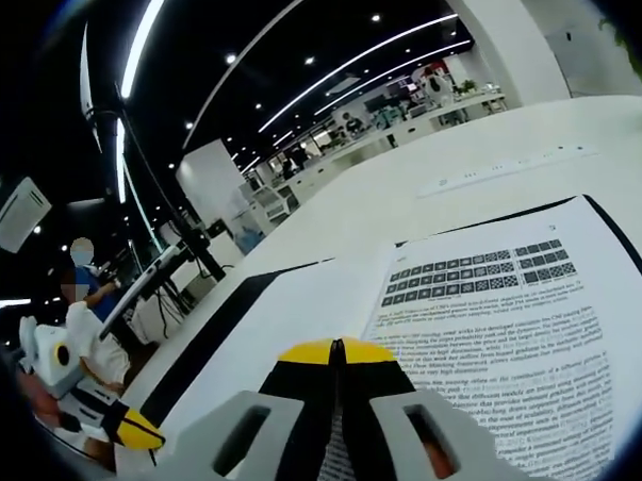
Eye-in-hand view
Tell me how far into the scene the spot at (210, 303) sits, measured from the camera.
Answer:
Approximately 407 millimetres.
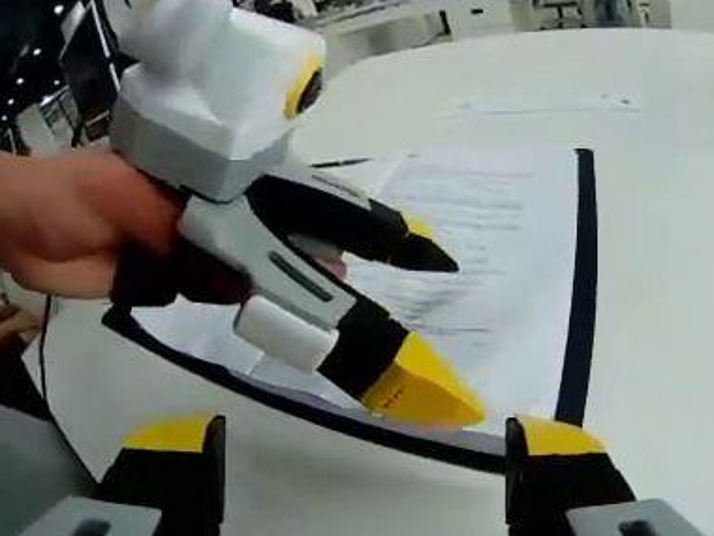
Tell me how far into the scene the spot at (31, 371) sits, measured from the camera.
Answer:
Approximately 385 millimetres.
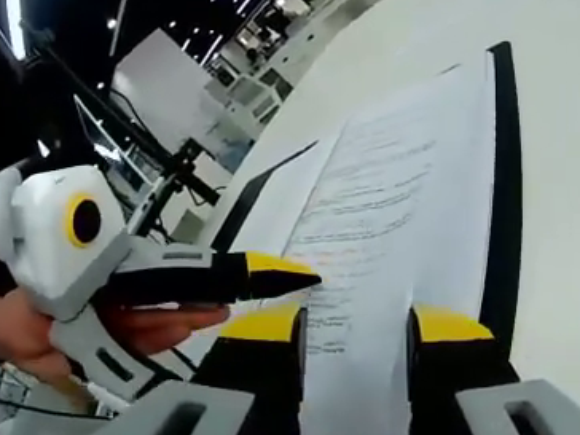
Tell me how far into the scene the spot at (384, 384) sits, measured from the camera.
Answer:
Approximately 132 millimetres.
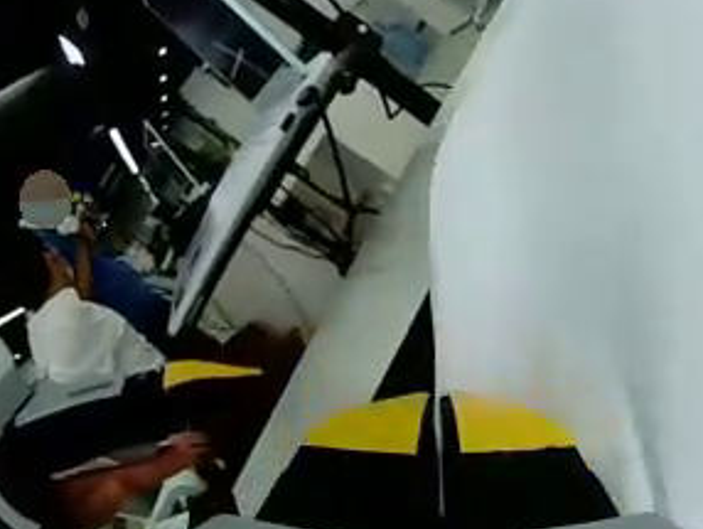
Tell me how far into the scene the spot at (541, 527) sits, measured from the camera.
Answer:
Approximately 70 millimetres.
